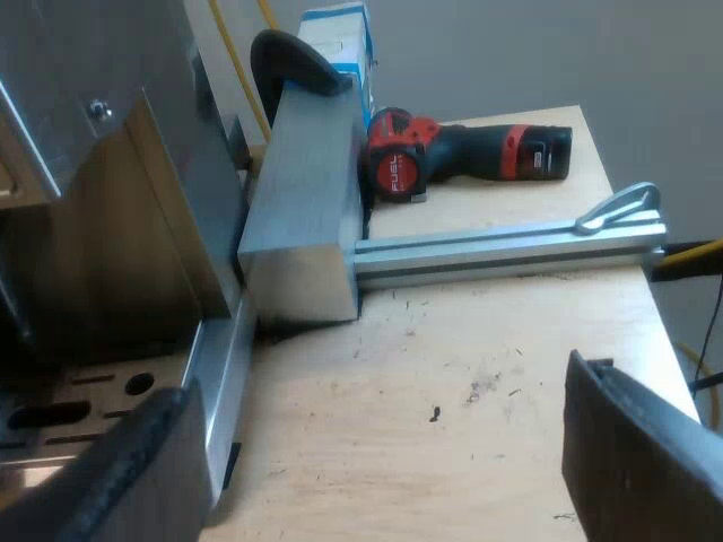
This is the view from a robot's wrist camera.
Depth of the red cordless drill at <463, 158> from the viewer?
A) 41 inches
B) 26 inches
Answer: B) 26 inches
Please compute the straight-line distance between the red cordless drill at <463, 158> and the metal block at <299, 213>.
A) 8 inches
B) 5 inches
Answer: A) 8 inches
what is distance between point <479, 258> and point <630, 263>
A) 8 inches
B) 3 inches
C) 5 inches
Answer: C) 5 inches
What distance separates the blue-white box at <339, 34> from point <288, 416>?
A) 27 inches
B) 39 inches
C) 19 inches
Answer: C) 19 inches
How far is the metal block at <299, 213> from where the picture was taken?
A) 3 inches
B) 11 inches
C) 21 inches
D) 6 inches
Answer: C) 21 inches
depth from camera for the blue-white box at <339, 34>
A) 58 inches
B) 31 inches
Answer: B) 31 inches
